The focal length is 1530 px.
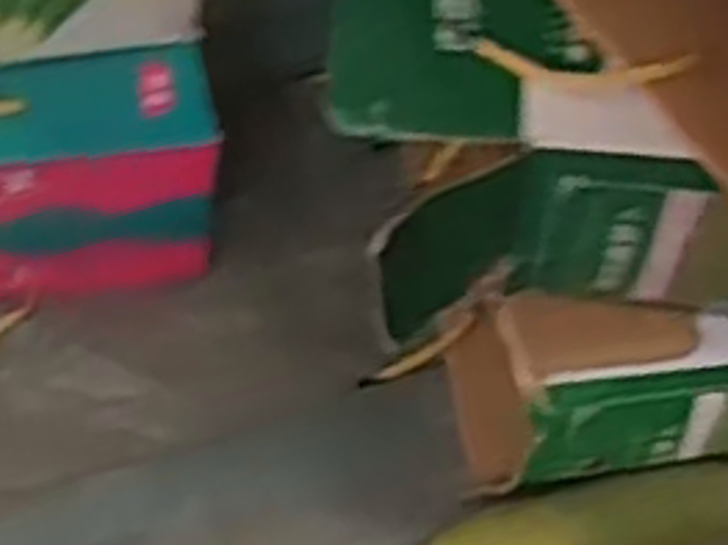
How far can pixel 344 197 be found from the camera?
103.7 cm

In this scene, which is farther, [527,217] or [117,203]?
[117,203]

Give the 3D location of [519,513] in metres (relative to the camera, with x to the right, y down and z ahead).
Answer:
(0.083, 0.129, 0.833)

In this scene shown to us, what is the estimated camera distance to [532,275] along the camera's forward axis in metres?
0.756

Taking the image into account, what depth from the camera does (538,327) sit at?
80.1cm

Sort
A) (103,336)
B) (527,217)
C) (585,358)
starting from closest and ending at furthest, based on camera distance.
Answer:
(527,217) → (585,358) → (103,336)

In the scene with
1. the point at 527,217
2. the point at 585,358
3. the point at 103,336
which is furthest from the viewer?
the point at 103,336

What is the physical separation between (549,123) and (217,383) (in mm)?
303

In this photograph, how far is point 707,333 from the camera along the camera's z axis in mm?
828

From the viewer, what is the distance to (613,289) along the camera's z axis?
2.518ft

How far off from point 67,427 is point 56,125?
195mm

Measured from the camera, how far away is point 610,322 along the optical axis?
0.810 metres

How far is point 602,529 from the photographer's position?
832 mm

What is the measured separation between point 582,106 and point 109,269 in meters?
0.307

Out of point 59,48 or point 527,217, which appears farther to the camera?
point 59,48

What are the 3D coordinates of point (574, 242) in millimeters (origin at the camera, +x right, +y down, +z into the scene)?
(98, -14, 736)

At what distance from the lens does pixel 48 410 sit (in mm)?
905

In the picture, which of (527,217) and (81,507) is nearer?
(527,217)

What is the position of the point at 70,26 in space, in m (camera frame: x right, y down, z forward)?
(-0.155, -0.131, 0.807)

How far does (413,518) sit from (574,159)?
0.260m

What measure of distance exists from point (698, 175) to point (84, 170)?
0.322 m

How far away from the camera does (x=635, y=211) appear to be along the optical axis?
2.383 feet

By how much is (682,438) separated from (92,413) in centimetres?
33.7
